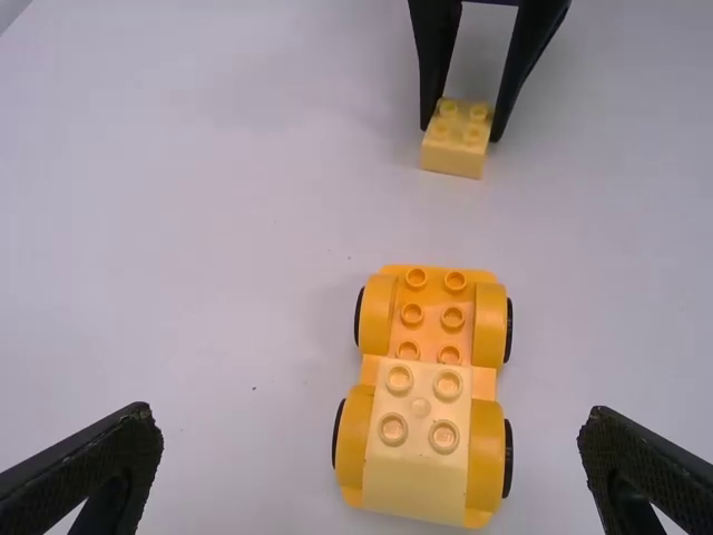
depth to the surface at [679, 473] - 6.6 cm.
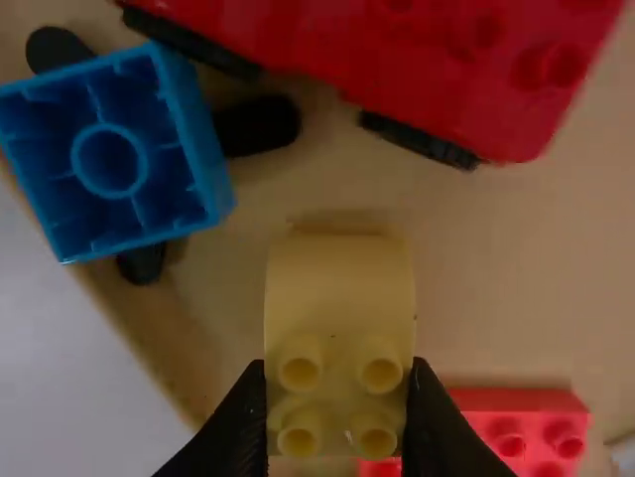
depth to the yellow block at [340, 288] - 8.0 cm.
